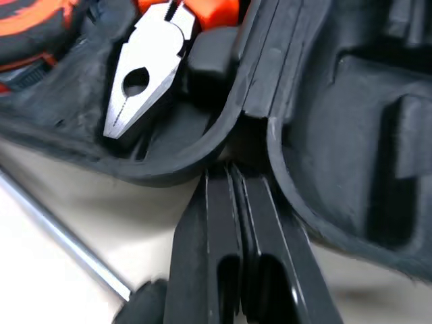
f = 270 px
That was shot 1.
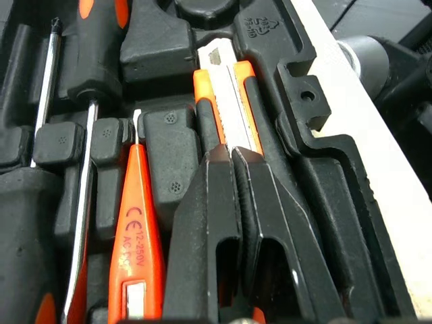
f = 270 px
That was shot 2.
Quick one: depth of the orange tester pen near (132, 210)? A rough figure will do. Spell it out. ten centimetres
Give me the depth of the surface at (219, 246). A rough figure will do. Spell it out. six centimetres
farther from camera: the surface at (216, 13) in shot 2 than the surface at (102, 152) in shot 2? yes
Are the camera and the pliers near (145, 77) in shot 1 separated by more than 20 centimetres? no
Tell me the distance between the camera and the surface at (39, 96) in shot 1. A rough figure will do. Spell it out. nine centimetres
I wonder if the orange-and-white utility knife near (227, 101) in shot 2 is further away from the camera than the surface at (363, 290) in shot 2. yes
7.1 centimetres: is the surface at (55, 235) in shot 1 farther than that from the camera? yes
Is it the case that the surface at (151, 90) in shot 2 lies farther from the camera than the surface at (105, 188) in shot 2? yes
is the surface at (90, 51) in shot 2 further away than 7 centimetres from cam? yes
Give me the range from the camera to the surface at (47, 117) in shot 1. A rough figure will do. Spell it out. nine centimetres
